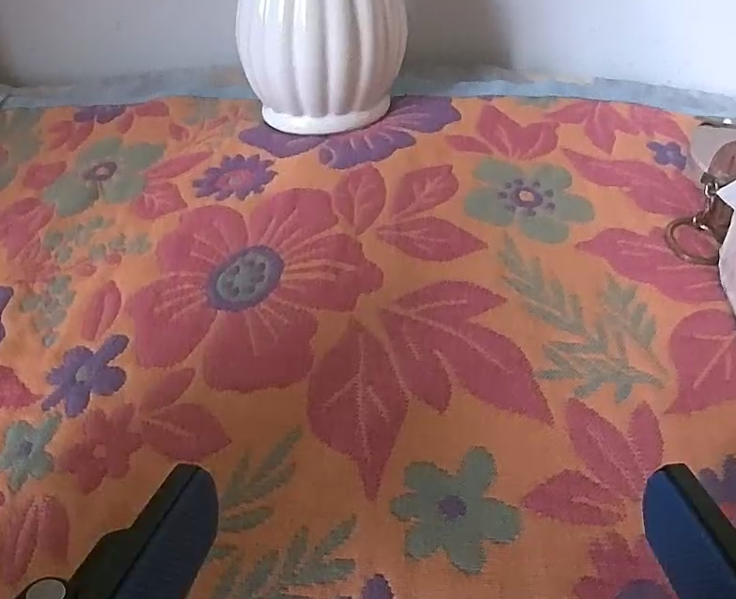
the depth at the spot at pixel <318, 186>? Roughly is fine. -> The spot at pixel <318, 186> is at a depth of 26 cm.
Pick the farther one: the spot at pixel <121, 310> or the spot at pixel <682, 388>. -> Comparing the spot at pixel <682, 388> and the spot at pixel <121, 310>, the more distant object is the spot at pixel <121, 310>.
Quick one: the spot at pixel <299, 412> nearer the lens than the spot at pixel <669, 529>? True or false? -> false
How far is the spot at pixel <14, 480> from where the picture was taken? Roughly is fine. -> Along the camera's viewing axis, the spot at pixel <14, 480> is 15 cm out.
